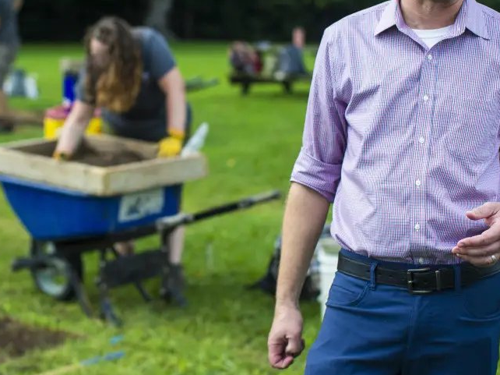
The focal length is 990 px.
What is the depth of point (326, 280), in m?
4.75
